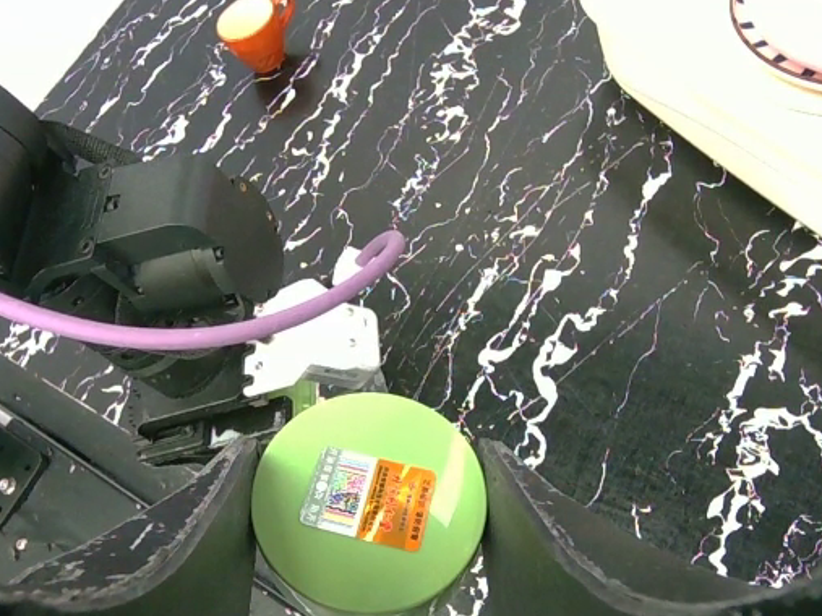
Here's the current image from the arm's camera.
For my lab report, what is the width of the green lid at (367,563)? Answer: 47 mm
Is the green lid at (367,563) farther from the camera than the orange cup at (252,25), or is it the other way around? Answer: the orange cup
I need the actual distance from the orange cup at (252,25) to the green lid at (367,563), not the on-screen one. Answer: 636 mm
